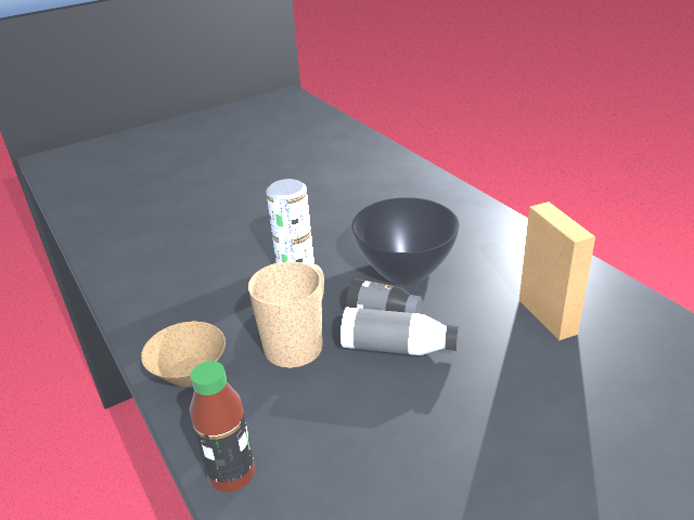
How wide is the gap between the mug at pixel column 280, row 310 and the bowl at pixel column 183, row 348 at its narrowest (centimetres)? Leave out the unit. 4.0
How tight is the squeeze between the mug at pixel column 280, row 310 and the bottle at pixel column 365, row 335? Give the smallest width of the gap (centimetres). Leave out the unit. 2.4
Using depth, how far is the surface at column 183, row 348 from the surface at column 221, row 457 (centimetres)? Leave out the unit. 21.3
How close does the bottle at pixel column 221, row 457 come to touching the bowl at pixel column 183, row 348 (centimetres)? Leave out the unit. 8.6
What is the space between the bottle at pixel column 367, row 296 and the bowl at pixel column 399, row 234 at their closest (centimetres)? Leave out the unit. 2.3
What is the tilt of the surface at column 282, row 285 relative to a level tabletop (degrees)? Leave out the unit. 87
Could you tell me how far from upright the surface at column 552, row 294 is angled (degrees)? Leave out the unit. 0
